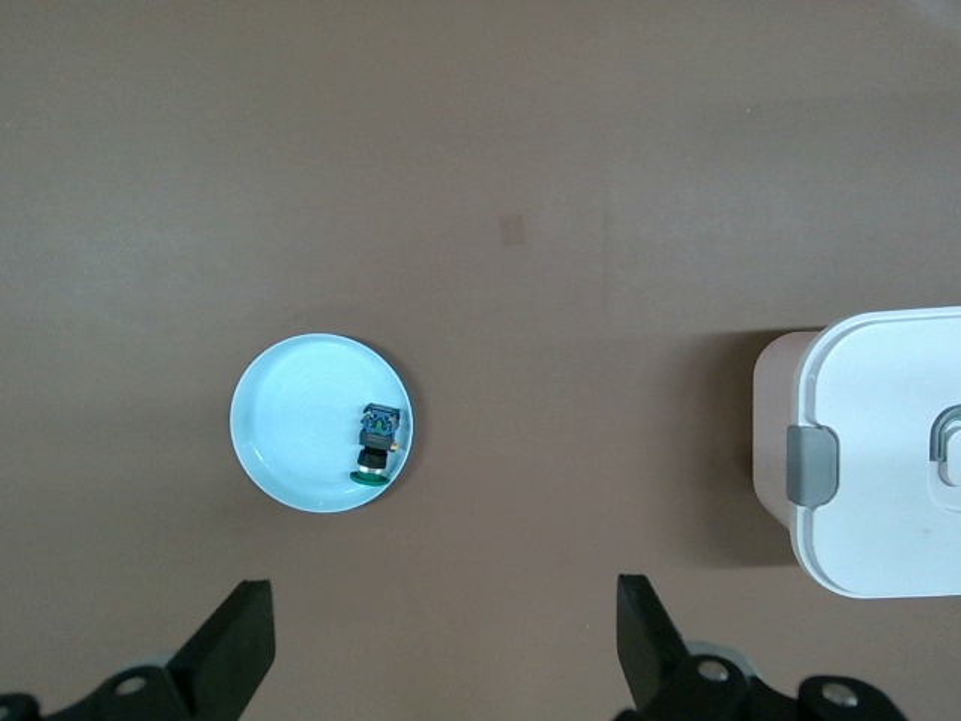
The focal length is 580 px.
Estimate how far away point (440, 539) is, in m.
0.621
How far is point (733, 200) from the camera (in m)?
0.587
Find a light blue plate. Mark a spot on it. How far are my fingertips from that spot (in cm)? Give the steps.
Where the fingertips would meet: pixel (448, 586), depth ~ 16.4 cm
Light blue plate: pixel (302, 397), depth ~ 60.1 cm
Ahead = object depth - fingertip depth = 60.1 - 16.4 = 43.7 cm
Right of the fingertips ~ -17.9 cm
Down from the fingertips ~ -3.1 cm
Distance = sqrt(ahead**2 + right**2 + down**2) = sqrt(43.7**2 + (-17.9)**2 + (-3.1)**2) = 47.3 cm
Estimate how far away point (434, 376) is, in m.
0.603
